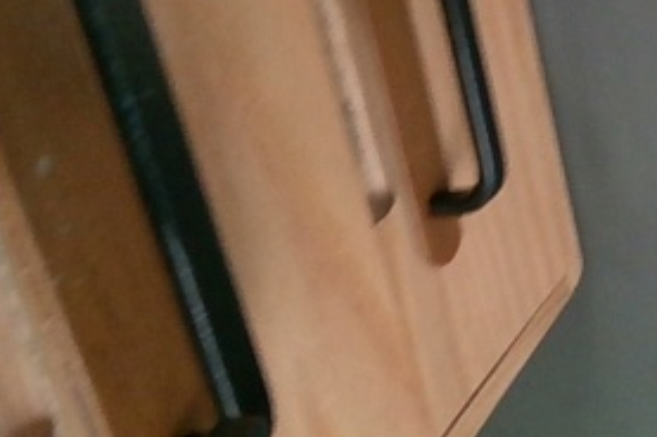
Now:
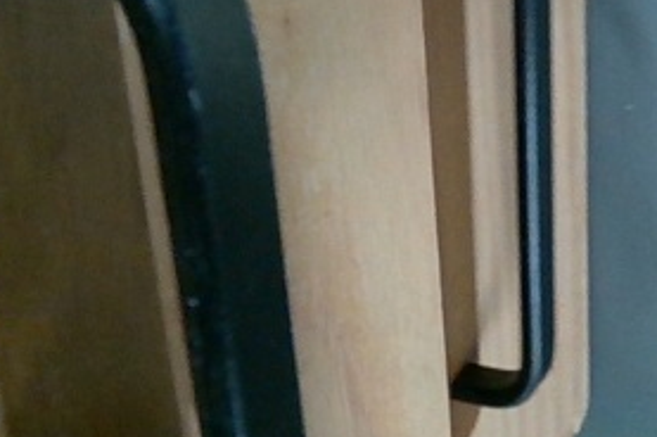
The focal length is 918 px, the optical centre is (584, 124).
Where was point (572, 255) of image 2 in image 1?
[536, 124]
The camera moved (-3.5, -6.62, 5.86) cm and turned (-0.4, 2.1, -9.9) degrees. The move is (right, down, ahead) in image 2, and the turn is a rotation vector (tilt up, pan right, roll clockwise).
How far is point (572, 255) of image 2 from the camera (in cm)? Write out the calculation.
Same point in image 1: (536, 124)
Lens distortion: small
Corrected for the turn = (536, 124) rotated by (0.4, -2.1, 9.9) degrees = (504, 106)
Shift in y = 106 − 255 = -149 px
Pixels from centre = 106 − 124 = -18 px
Depth = (focal length × move down − pixels from centre × move ahead) / shift = (918 × (-6.62) − (-18) × 5.86) / (-149) = (-6077.16 − (-105.48)) / (-149) = -5971.68 / (-149) = 40.1 cm
